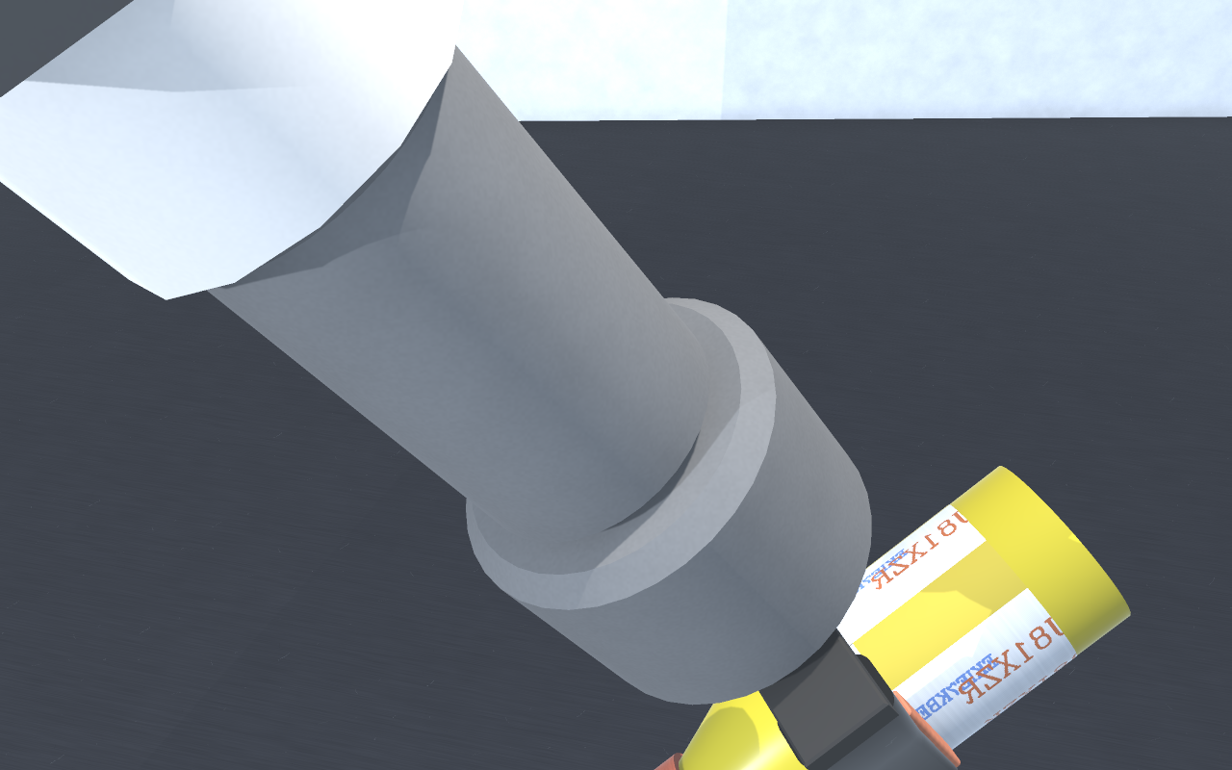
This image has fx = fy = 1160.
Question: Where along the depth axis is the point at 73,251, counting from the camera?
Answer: about 1904mm

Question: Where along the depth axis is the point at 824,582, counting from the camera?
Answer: about 198mm

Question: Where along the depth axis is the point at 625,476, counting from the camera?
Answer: about 173mm

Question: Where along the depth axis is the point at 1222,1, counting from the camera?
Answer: about 2116mm

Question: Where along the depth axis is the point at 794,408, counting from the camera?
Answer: about 193mm

